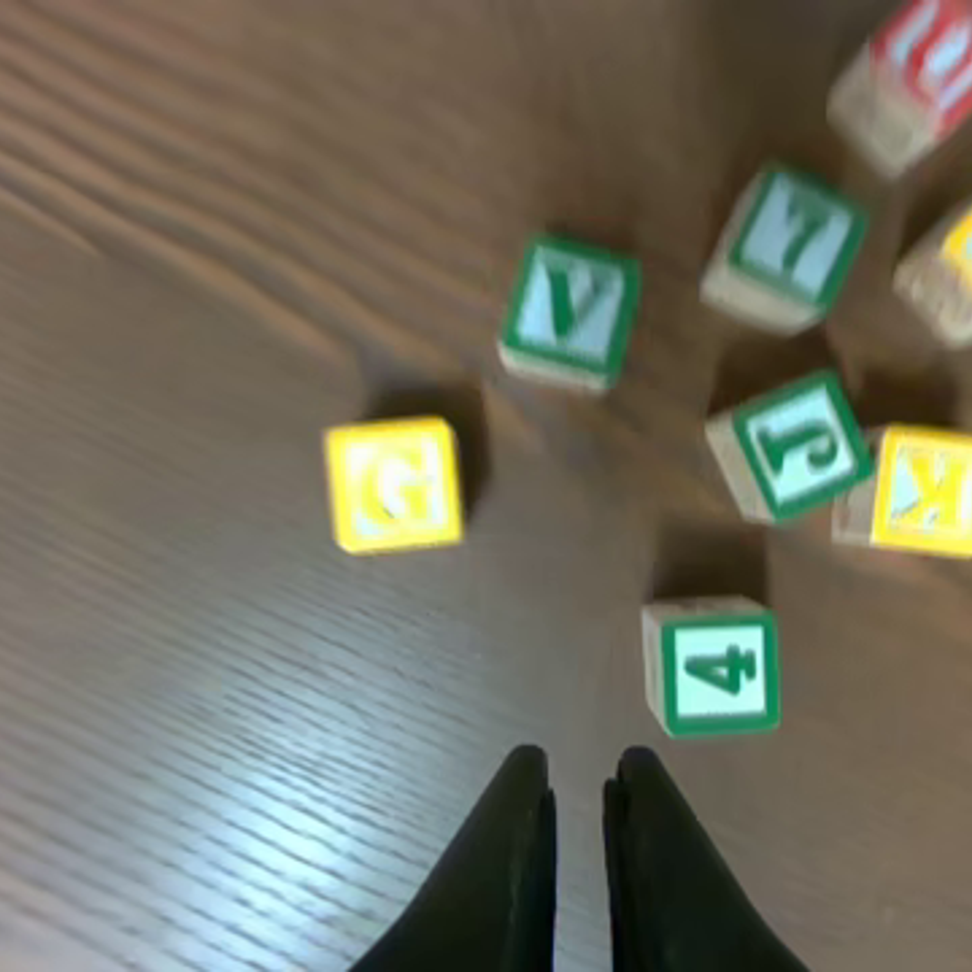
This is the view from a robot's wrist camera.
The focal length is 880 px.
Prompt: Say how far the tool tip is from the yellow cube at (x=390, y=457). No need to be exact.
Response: 14 cm

